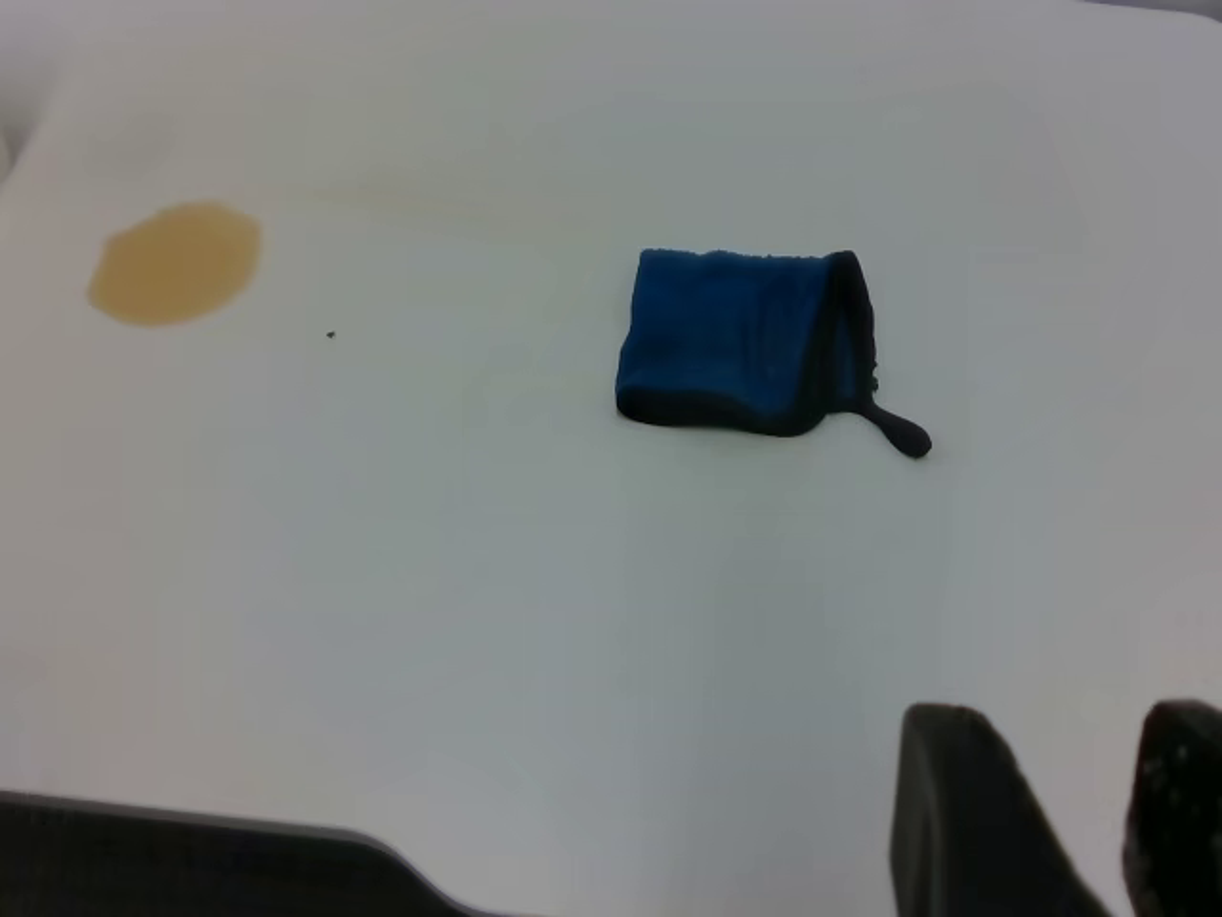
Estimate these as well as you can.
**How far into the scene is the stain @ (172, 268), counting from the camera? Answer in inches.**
24.1 in or so.

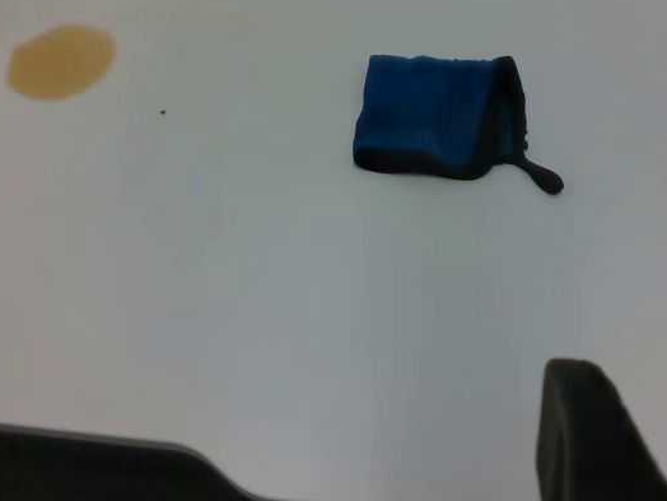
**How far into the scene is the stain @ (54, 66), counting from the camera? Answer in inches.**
24.1 in or so.

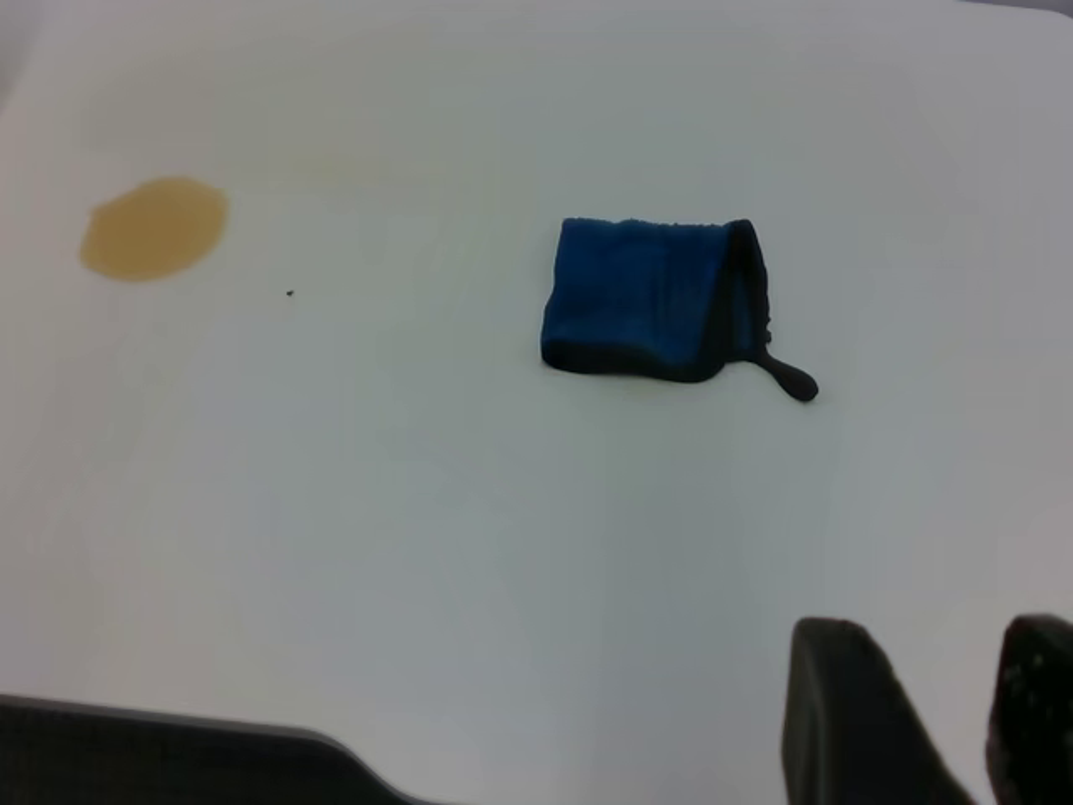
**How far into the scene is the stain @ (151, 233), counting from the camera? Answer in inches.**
24.1 in or so.

